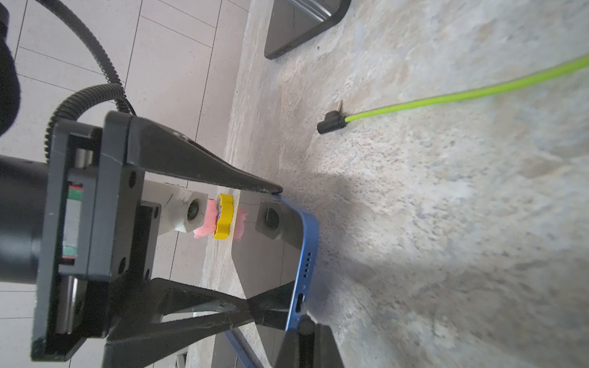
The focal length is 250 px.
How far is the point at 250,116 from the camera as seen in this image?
0.343 meters

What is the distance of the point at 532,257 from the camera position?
6.5 centimetres

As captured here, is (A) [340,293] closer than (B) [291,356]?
No

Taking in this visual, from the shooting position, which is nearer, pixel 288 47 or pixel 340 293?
pixel 340 293

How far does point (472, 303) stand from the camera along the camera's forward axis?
7.5 centimetres

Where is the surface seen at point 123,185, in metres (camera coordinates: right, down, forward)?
(-0.078, 0.001, 0.119)

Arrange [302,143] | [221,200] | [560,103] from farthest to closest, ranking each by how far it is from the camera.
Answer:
1. [221,200]
2. [302,143]
3. [560,103]

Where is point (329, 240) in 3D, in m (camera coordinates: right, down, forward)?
(0.020, 0.031, 0.145)

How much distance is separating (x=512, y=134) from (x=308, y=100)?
0.477ft

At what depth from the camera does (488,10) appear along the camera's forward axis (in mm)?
89

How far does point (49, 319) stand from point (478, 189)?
0.188 meters

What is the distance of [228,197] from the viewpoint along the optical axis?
343 mm

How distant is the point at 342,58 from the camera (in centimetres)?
16.7

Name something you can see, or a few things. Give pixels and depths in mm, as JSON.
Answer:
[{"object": "black earphone plug", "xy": [306, 340], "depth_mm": 85}, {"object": "port", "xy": [300, 302], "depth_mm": 114}]

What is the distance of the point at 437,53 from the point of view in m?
0.104

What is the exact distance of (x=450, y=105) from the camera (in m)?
0.094

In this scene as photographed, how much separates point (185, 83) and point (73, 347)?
45.5 cm

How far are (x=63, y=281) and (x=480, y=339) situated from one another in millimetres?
173
